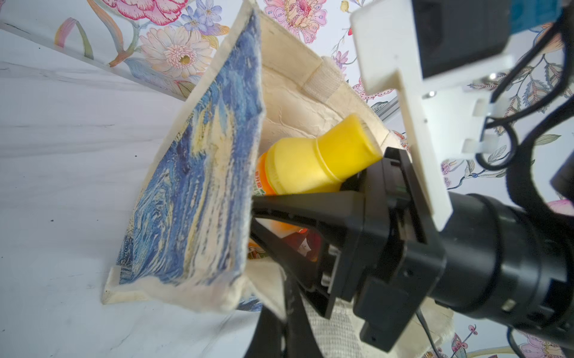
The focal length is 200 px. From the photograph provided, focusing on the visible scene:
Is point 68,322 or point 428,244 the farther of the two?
point 68,322

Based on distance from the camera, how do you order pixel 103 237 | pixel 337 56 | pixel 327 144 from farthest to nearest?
pixel 337 56 > pixel 103 237 > pixel 327 144

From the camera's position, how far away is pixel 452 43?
67mm

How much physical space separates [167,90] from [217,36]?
6.57 inches

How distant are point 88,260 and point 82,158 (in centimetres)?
13.8

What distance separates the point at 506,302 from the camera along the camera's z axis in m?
0.082

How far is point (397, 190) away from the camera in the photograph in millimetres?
97

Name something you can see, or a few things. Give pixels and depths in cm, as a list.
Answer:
- held bottle [316, 164]: 10.9 cm

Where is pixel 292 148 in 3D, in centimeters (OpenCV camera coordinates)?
(0.5, -1.4, 11.4)

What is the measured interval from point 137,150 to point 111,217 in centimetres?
11.7

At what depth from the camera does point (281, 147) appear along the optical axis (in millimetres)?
115

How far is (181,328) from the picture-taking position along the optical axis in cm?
26.3

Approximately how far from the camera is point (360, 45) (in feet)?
0.248

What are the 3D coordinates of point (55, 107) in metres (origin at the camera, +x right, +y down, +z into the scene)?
(-0.338, -0.092, 0.297)

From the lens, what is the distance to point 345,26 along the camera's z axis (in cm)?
49.1

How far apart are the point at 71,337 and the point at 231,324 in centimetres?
17.7

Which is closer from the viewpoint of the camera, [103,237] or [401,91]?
[401,91]

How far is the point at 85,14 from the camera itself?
34.2 cm
